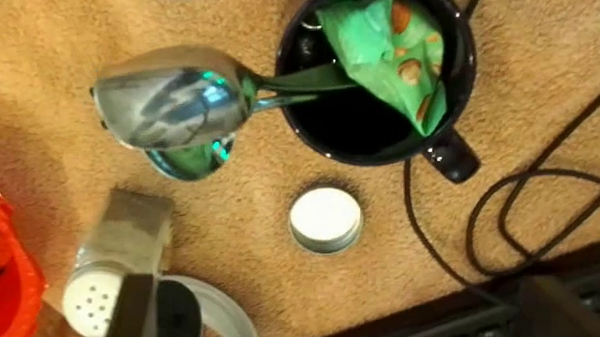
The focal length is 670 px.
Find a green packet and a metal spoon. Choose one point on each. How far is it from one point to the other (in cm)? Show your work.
Green packet: at (380, 30), depth ~ 26.6 cm
Metal spoon: at (174, 96), depth ~ 23.3 cm
Offset in the image plane ~ 8.7 cm
Depth offset = 26.6 - 23.3 = 3.3 cm
Distance = sqrt(offset in the image plane**2 + depth offset**2) = sqrt(8.7**2 + 3.3**2) = 9.3 cm
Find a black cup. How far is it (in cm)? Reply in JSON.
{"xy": [348, 123], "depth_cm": 30.9}
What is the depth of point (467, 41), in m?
0.272
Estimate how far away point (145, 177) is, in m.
0.407
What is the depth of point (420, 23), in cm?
27.9
